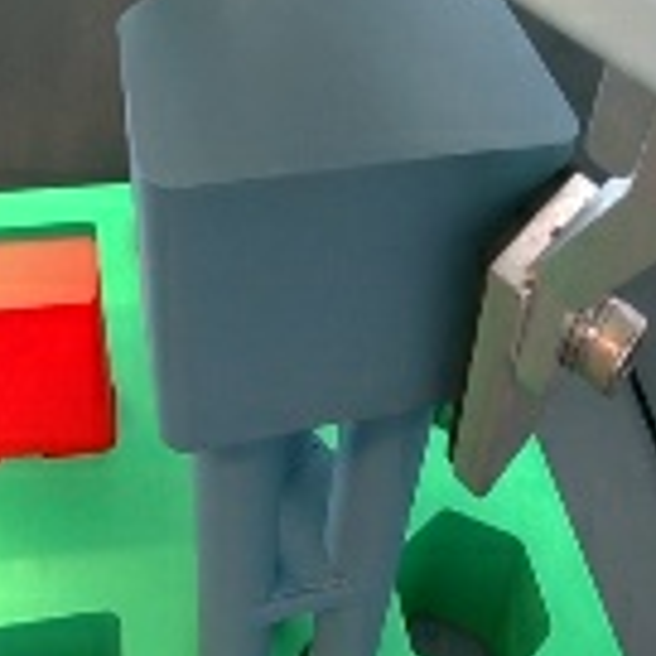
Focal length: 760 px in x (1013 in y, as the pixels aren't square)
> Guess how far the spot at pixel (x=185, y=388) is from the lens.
Somewhere near 13.0 centimeters.
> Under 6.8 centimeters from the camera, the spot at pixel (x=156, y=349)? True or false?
False
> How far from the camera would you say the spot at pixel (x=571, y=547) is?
The spot at pixel (x=571, y=547) sits about 25.8 centimeters away.
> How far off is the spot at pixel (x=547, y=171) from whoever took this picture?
It's roughly 12.5 centimeters from the lens.
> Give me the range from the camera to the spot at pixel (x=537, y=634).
Its depth is about 24.8 centimeters.
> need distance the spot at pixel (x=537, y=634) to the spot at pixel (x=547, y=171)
Somewhere around 15.9 centimeters.
